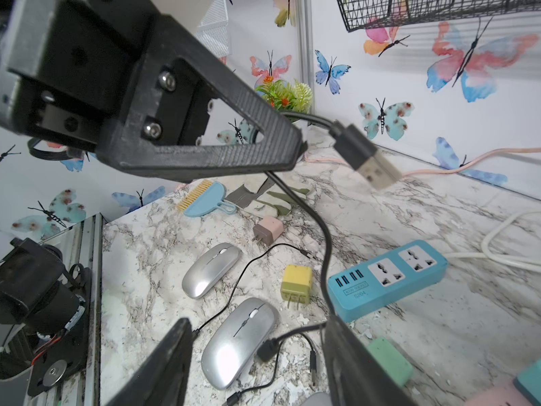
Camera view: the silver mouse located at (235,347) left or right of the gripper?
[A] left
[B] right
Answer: [A] left
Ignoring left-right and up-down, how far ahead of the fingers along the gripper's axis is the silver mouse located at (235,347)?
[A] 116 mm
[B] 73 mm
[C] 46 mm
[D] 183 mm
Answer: [A] 116 mm
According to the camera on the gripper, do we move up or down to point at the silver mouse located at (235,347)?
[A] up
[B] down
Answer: [B] down
